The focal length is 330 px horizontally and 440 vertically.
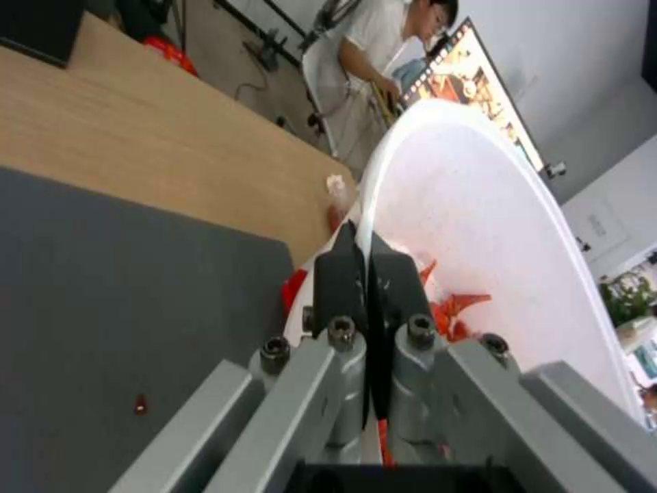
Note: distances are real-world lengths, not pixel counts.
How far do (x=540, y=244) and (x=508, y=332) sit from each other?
51 millimetres

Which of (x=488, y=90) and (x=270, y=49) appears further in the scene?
(x=270, y=49)

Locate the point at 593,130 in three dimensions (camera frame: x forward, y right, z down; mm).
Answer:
(4628, 3747, -1240)

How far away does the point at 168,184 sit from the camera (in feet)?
1.554

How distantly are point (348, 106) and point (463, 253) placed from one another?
189.0cm

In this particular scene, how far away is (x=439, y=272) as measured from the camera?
23.8 cm

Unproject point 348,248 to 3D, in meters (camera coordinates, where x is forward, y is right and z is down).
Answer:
(0.127, 0.008, 0.000)

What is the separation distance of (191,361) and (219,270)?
11.5cm

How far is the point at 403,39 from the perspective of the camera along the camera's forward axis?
200.1 cm

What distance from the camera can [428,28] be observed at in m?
1.939

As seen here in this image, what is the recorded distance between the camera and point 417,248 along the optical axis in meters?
0.230

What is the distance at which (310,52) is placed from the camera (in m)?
2.101

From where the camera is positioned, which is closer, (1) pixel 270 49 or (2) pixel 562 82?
(1) pixel 270 49

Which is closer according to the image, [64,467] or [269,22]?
[64,467]

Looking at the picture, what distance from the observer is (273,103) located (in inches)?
106.99

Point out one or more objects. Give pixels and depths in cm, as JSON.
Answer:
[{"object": "small red scrap", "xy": [139, 404], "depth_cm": 32.8}]

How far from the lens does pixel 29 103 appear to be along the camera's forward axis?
0.377 metres

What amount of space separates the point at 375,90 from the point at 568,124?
4335 millimetres
